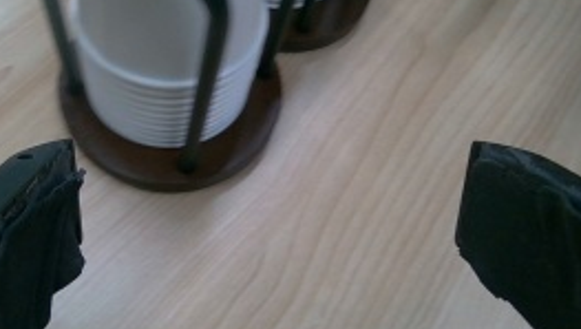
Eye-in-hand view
* **greater camera distance (point column 518, row 104, point column 259, row 299):** point column 518, row 104
* **how much farther point column 579, row 1 is than point column 456, row 151 (inches):** 3.1
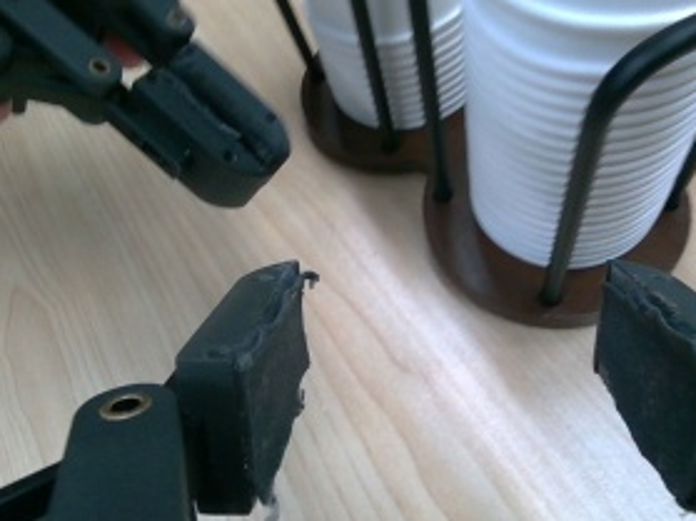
* **greater camera distance (point column 26, row 223, point column 43, row 452):** point column 26, row 223
* **how much farther point column 71, row 225 is than point column 672, row 342 (inches):** 8.5
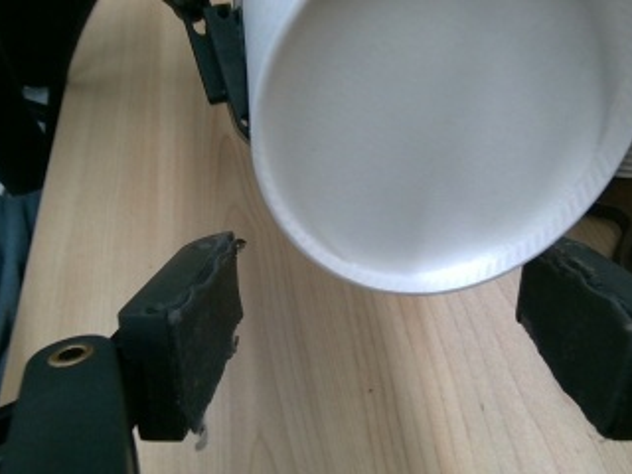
* **greater camera distance (point column 437, row 139, point column 492, row 318):** point column 492, row 318
* **how much farther point column 352, row 289 is than point column 356, row 224 (inches):** 5.1
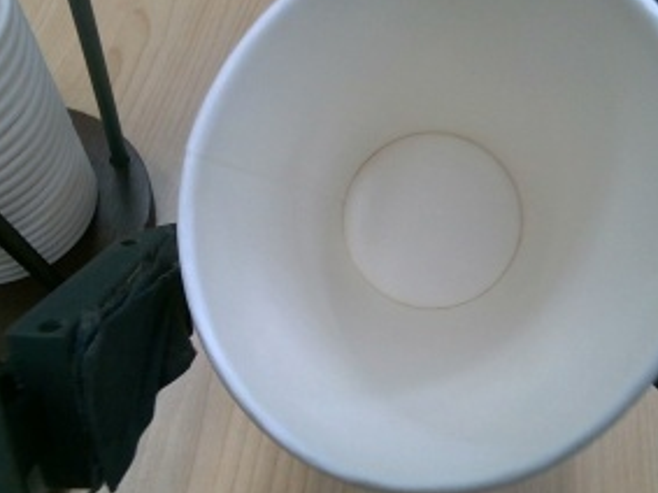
* **greater camera distance (point column 119, row 103, point column 103, row 454):** point column 119, row 103
* **how much farther point column 142, row 156 is than point column 224, row 443 (inches):** 2.1
